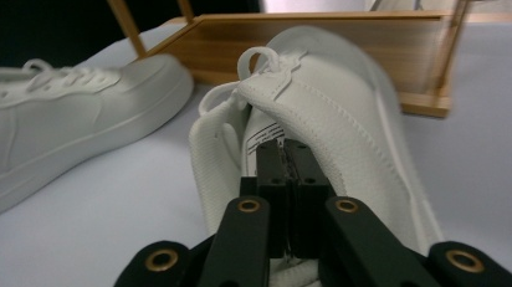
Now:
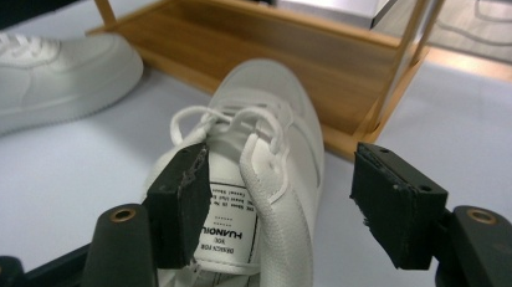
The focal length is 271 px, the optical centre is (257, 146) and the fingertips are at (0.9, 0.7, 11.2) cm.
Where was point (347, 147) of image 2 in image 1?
[420, 103]
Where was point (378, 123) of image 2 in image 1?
[446, 78]
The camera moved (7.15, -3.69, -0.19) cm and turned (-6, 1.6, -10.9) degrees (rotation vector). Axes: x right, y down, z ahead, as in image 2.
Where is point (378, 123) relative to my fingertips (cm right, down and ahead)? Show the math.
In image 1: (446, 78)
Lens distortion: small
Without the rotation = (446, 78) rotated by (6, -1.6, 10.9) degrees = (452, 86)
Shift in x = 452 − 378 = 74 px
Pixels from centre = 452 − 257 = 195 px
Depth = (focal length × move right − pixels from centre × move ahead) ÷ shift = (271 × 7.15 − 195 × (-0.19)) ÷ 74 = (1937.65 − (-37.05)) ÷ 74 = 1974.7 ÷ 74 = 26.7 cm
Right of the camera = (x − centre x) × depth ÷ focal length = (378 − 257) × 26.7 ÷ 271 = 11.9 cm
Down from the camera = (y − centre y) × depth ÷ focal length = (123 − 146) × 26.7 ÷ 271 = -2.3 cm
From the fingertips = (right, down, depth) − fingertips = (11.9, -2.3, 26.7) − (0.9, 0.7, 11.2) = (11.0, -3.0, 15.5) cm
Would closing now pinch that exact spot? no
